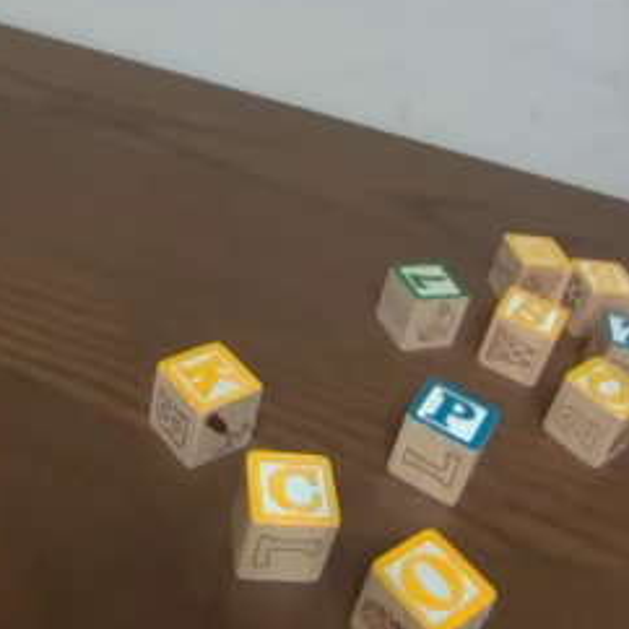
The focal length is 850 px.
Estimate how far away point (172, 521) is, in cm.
29.6
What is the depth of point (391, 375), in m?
0.386
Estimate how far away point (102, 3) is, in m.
0.641
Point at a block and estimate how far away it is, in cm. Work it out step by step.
Location: (287, 515)
Opposite edges: (281, 581), (291, 454)
Size in pixels = √((291 - 281)² + (581 - 454)²) = 127 px
Physical size ≈ 4.1 cm
Distance from the camera = focal length · physical size / size in pixels = 850 · 4.1 / 127 = 27.4 cm
